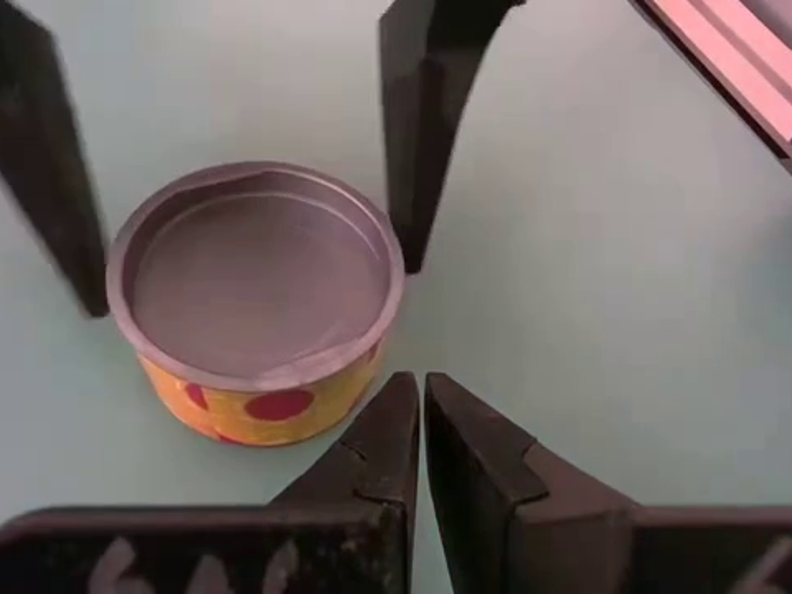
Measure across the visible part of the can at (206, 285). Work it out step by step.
True span: about 5.9 cm
Edge pixels: (109, 254), (382, 343)
Span in pixels = sqrt((382 - 109)^2 + (343 - 254)^2) = 287 px
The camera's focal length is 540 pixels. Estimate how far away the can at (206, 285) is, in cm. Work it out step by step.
Distance from the camera = focal length * true span / span in pixels = 540 * 5.9 / 287 = 11.1 cm
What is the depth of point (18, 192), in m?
0.100
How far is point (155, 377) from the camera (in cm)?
10.8
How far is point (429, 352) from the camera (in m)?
0.147
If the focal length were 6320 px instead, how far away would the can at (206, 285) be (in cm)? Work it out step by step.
Distance from the camera = focal length * true span / span in pixels = 6320 * 5.9 / 287 = 129.9 cm
